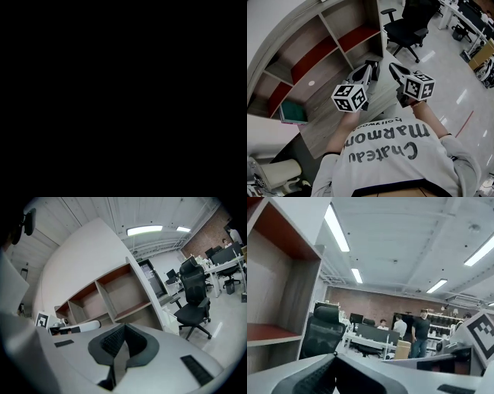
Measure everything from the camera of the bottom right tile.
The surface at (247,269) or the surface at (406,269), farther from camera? the surface at (406,269)
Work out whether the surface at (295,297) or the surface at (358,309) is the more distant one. the surface at (358,309)
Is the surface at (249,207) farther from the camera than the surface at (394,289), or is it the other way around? the surface at (394,289)
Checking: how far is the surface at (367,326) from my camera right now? approx. 2.26 m
